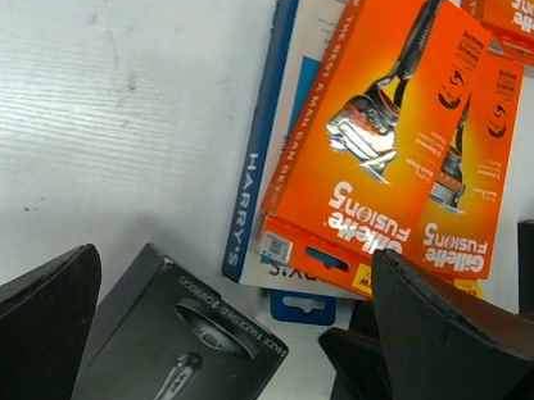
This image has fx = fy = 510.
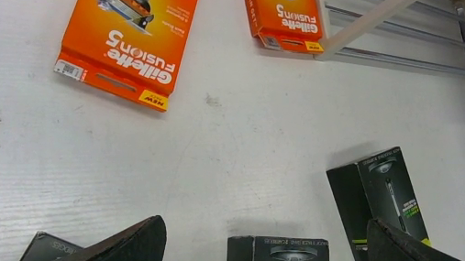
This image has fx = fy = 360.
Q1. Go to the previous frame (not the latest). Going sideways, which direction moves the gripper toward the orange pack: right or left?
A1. right

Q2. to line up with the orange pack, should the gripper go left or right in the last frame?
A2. left

